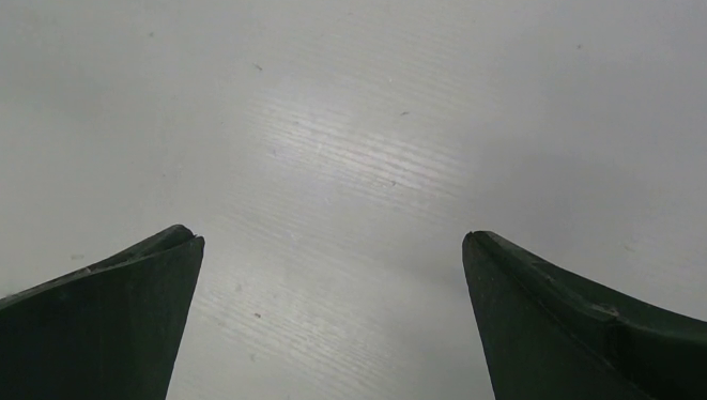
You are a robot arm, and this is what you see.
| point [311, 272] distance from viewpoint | 12.0 in. |
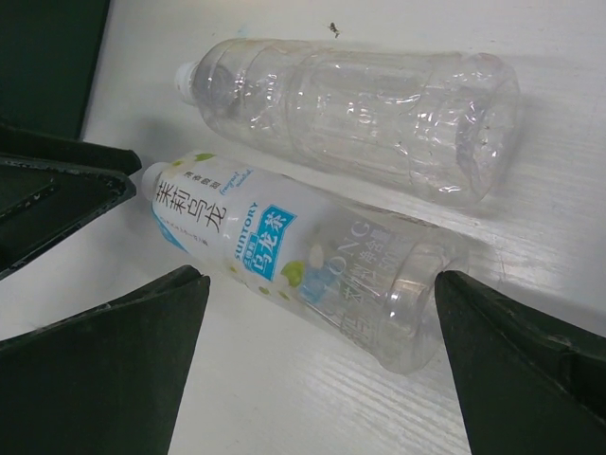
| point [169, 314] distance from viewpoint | 4.7 in. |
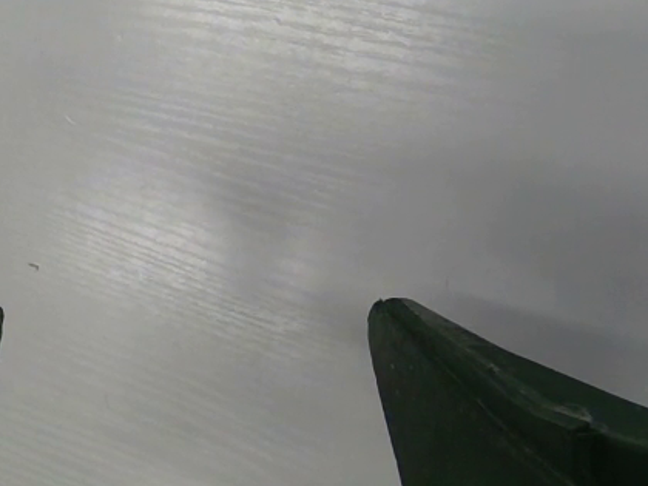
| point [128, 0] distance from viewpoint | 8.4 in. |
